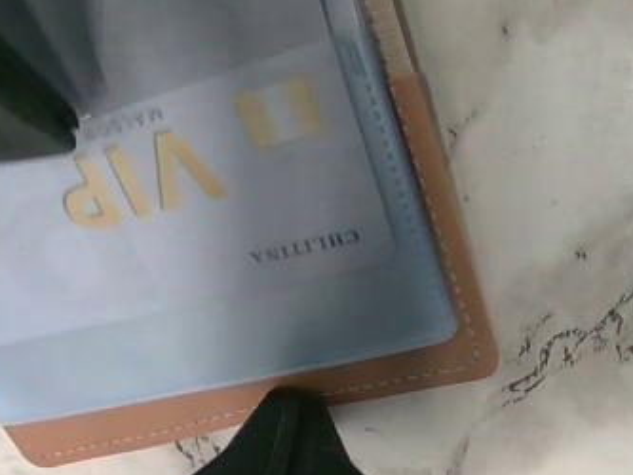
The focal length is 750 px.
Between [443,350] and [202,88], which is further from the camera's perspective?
[443,350]

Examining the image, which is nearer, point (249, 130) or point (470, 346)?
point (249, 130)

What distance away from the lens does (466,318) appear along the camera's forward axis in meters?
0.130

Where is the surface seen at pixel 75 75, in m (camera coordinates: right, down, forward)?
(-0.035, -0.023, 0.111)

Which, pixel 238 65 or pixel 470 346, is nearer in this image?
pixel 238 65

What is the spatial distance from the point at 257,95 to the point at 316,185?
0.052ft

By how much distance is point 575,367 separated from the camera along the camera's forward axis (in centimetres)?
13.4

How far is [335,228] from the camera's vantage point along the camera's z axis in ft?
0.389

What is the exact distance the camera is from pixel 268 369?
0.133m

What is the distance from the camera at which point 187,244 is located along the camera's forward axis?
0.403 feet

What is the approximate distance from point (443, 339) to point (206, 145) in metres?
0.051

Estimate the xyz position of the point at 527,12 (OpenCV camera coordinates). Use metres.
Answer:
(0.030, -0.031, 0.108)

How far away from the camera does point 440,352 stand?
0.133m

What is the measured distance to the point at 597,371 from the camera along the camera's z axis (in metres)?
0.134

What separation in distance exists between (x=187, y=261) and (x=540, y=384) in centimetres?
6.9

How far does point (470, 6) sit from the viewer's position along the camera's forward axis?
109 millimetres

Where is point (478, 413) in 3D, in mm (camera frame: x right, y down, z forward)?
(32, 34, 142)

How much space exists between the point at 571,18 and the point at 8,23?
3.11 inches

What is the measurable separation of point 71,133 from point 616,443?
0.113 metres

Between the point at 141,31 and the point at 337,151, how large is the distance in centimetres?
3.2

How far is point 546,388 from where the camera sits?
0.450ft
